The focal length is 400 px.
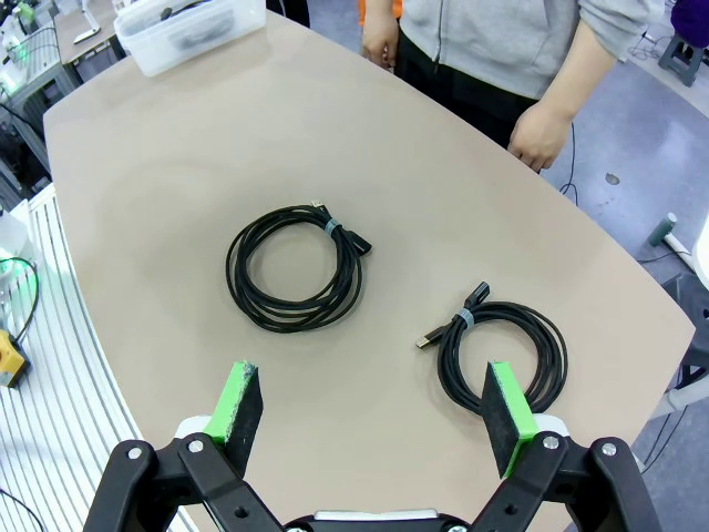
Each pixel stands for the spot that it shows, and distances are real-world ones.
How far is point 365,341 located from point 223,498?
13.35 inches

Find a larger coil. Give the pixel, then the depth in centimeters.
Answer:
(294, 267), 45.5 centimeters

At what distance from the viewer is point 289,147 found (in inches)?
21.72

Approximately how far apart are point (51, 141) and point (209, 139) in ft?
1.404

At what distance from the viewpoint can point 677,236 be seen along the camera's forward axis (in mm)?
1477

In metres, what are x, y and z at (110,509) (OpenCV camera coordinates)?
(-0.055, 0.052, 0.065)

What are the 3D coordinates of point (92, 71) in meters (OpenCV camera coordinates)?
(-2.072, -1.597, 2.334)

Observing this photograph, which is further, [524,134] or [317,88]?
[317,88]

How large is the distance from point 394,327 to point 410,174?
0.216m

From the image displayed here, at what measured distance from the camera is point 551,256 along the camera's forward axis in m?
0.448

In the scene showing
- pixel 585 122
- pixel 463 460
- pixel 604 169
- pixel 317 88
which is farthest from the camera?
pixel 585 122

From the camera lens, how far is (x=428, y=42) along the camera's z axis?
2.089 ft

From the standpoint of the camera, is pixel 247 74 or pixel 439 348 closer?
pixel 439 348

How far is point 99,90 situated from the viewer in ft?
2.308

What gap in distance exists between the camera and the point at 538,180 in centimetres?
50.5

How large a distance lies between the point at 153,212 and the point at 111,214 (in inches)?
3.16

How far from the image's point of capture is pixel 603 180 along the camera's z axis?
64.99 inches

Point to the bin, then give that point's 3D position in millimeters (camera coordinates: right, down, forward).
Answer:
(178, 45), at (-362, -467, 661)

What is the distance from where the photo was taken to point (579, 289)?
42.5 cm
